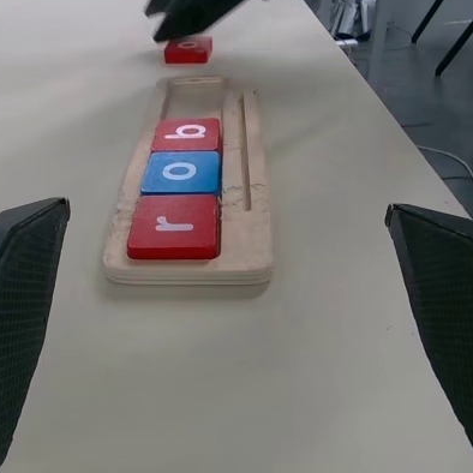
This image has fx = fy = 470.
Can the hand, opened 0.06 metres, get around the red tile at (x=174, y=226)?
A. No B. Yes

B

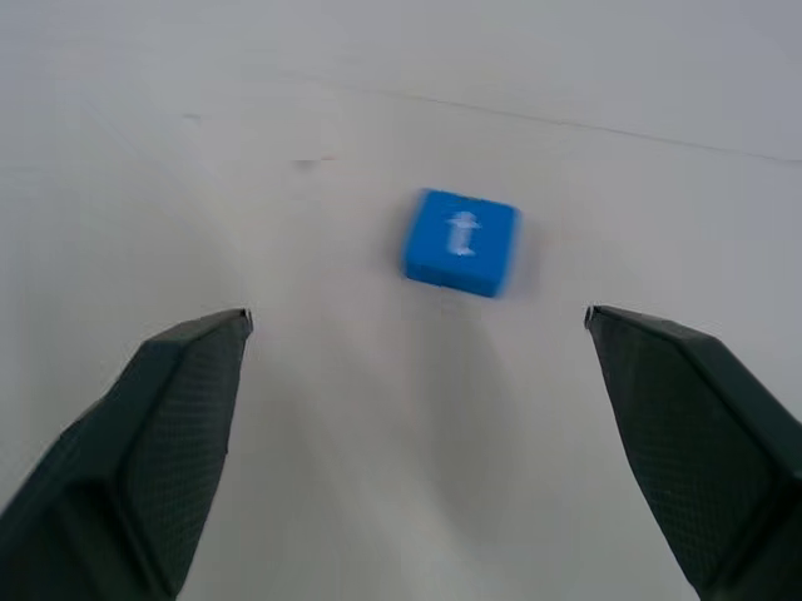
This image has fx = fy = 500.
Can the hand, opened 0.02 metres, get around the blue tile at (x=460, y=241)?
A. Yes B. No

B

